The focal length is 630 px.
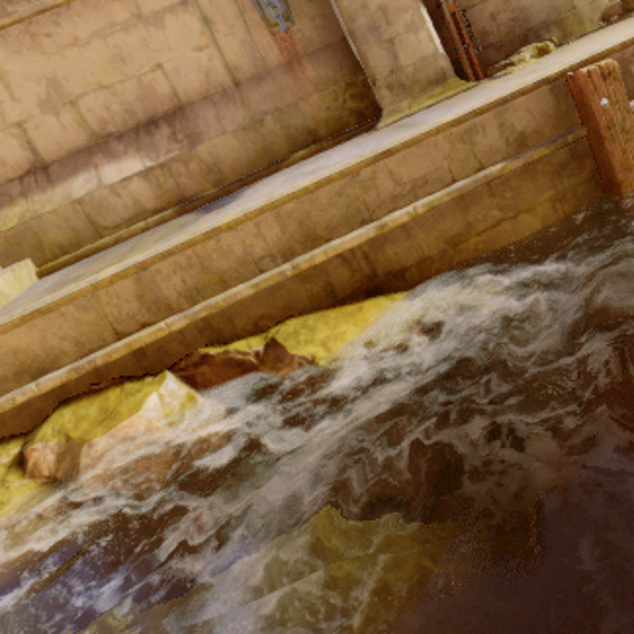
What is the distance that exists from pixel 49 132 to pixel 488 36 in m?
6.11

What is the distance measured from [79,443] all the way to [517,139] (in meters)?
5.22

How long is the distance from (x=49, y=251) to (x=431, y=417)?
5.63m

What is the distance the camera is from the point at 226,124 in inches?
335

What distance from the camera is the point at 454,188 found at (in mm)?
6301

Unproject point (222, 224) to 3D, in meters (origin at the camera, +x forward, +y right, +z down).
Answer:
(6.43, -0.90, -0.96)

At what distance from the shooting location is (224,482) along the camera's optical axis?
6637mm

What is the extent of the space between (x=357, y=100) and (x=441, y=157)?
2.54 meters

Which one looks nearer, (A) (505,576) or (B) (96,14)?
(A) (505,576)

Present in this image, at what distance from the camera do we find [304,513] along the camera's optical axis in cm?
600

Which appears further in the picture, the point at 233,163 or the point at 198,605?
the point at 233,163

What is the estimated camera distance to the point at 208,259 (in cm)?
661

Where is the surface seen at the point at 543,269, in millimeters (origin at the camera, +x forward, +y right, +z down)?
(6777, 2567, -536)

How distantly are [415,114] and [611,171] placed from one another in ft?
9.28

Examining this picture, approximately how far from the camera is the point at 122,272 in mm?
6599

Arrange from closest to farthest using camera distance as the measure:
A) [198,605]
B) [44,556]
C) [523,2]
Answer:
[198,605] → [44,556] → [523,2]

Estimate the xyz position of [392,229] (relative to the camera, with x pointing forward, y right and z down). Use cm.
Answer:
(656, 82, -94)

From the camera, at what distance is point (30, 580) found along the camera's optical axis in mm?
6565

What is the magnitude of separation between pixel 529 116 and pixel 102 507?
5.66 meters

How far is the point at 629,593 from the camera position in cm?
360

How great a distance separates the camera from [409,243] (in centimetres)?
662

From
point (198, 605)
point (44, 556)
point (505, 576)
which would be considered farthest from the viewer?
point (44, 556)

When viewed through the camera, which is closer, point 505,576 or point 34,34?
point 505,576
